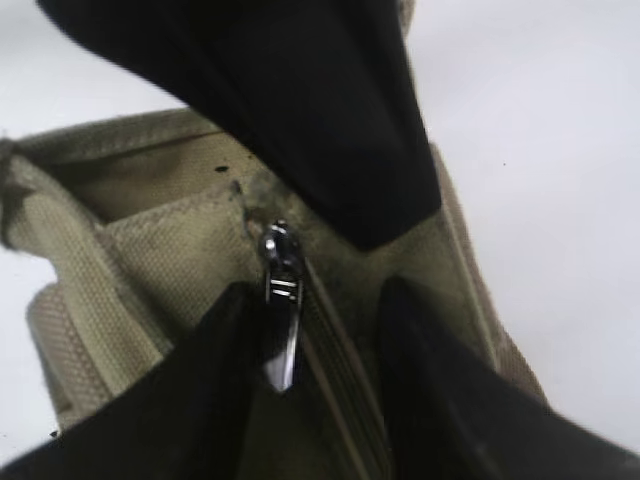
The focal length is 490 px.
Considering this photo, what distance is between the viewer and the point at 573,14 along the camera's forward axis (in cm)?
34.7

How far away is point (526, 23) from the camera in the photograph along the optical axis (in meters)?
0.343

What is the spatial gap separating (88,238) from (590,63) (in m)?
0.348

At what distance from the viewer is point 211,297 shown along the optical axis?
11.8 cm

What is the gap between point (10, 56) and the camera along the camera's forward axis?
1.002 feet

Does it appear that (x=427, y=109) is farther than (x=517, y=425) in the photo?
Yes

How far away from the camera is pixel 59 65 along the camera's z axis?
30.7 centimetres

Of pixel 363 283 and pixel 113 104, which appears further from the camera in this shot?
pixel 113 104

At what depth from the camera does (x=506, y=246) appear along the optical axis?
12.14 inches

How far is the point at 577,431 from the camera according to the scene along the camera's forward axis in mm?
64

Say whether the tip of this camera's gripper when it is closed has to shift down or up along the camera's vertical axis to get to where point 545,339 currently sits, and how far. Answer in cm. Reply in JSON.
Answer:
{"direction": "down", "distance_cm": 4.6}

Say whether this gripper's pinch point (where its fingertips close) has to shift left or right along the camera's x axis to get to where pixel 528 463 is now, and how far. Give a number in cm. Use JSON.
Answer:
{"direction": "right", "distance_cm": 2.4}

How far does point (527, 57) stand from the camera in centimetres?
33.7

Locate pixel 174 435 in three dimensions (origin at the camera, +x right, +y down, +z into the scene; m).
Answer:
(-0.019, 0.028, 0.064)

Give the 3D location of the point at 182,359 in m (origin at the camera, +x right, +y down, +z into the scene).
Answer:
(-0.024, 0.024, 0.085)

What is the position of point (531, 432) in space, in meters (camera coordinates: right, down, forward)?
(0.027, 0.027, 0.063)

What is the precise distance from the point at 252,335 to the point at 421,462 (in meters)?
0.046

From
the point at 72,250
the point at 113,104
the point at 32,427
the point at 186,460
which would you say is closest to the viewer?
the point at 186,460

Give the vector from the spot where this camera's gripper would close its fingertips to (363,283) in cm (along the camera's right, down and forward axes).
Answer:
(1.1, -1.0, 0.1)

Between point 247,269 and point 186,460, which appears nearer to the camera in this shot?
point 186,460

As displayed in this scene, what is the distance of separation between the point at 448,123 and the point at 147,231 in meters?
0.250

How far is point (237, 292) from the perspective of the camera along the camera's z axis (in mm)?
111

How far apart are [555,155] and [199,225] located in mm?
279

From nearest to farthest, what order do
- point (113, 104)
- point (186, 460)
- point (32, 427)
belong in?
point (186, 460) < point (32, 427) < point (113, 104)

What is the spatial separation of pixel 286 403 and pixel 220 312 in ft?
0.107

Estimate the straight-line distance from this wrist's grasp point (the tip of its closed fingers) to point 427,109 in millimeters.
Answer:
236

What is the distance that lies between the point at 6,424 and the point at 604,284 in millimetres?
355
